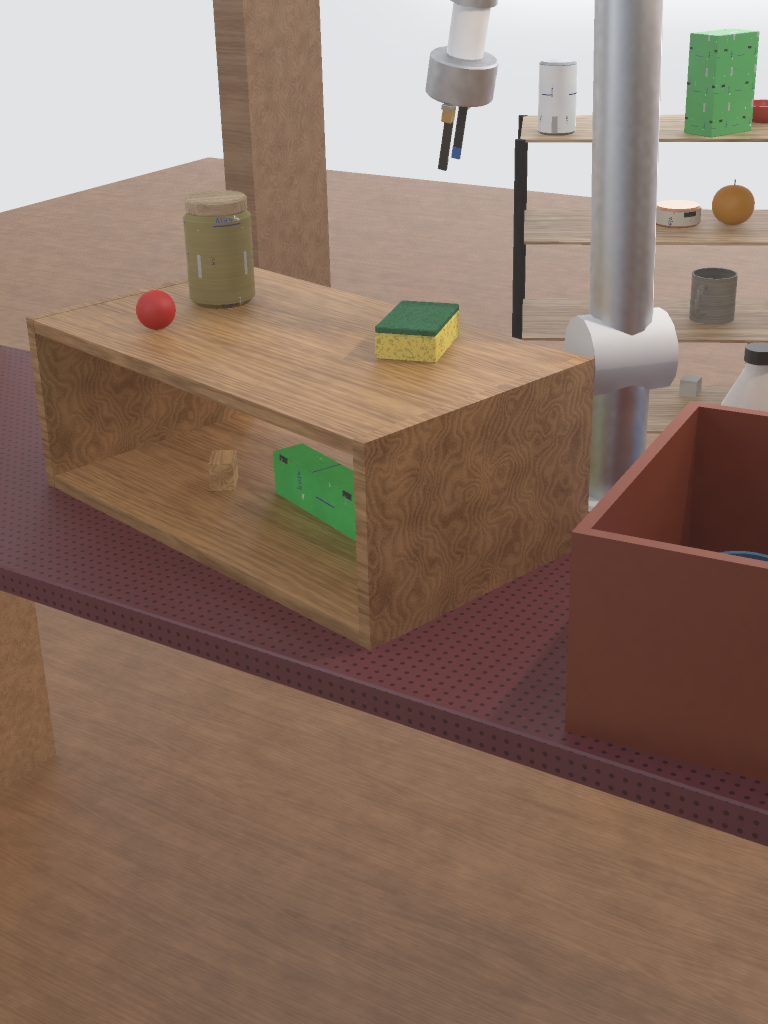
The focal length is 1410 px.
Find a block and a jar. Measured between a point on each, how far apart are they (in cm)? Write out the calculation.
Block: pixel (223, 470), depth ≈ 147.9 cm
Jar: pixel (219, 249), depth ≈ 145.5 cm
Difference in the image plane ≈ 22.7 cm
Depth difference = 147.9 - 145.5 = 2.4 cm
Total distance = √(difference in the image plane² + depth difference²) = √(22.7² + 2.4²) = 22.8 cm
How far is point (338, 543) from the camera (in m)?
1.367
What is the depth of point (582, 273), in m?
5.001
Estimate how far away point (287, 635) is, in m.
1.233
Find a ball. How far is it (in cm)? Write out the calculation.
Position in the image: (155, 309)
Opposite edges: (136, 310), (175, 310)
Apparent span = 175 - 136 = 39 px
Real span ≈ 3.8 cm
Depth = focal length · real span / apparent span = 1410 · 3.8 / 39 = 137.4 cm
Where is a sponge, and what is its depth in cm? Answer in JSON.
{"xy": [417, 331], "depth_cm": 129.6}
